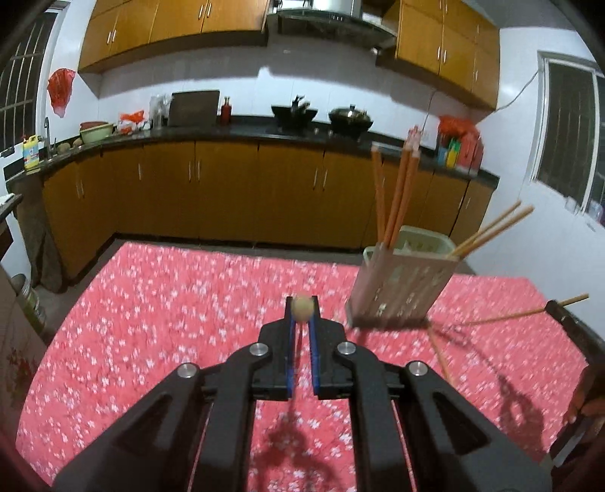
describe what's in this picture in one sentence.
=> a black gripper reaches over a pinkish-red floral surface with a container of sticks on it, in a kitchen with brown cabinets and a dark counter.
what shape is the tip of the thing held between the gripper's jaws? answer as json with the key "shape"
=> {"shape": "round"}
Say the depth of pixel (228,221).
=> 4.8 ft
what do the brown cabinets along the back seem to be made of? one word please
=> wood
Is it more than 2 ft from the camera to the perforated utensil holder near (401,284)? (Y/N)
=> N
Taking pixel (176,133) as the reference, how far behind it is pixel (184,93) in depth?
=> 0.6 ft
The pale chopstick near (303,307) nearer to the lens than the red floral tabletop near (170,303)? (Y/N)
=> Y
